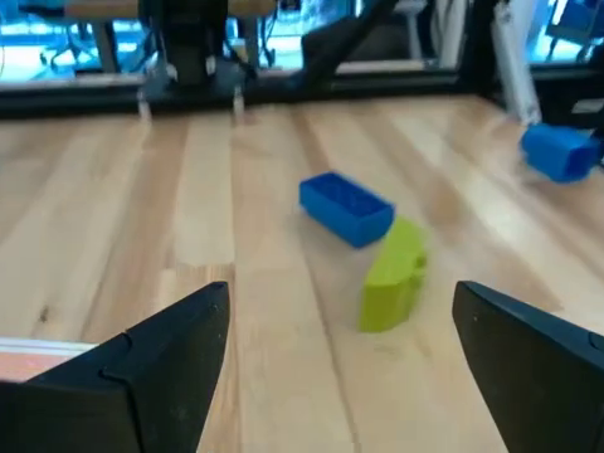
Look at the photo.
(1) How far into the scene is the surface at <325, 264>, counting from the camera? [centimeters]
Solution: The camera is 25.1 cm from the surface at <325, 264>.
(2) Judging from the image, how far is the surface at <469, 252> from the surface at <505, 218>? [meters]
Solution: approx 0.056 m
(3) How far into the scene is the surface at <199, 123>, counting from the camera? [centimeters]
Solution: Around 45.3 cm.
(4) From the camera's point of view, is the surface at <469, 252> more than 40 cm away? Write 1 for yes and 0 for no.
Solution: 0
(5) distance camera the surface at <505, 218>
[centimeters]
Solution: Maybe 29.1 cm.
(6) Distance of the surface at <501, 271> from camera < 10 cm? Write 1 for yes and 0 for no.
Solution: 0
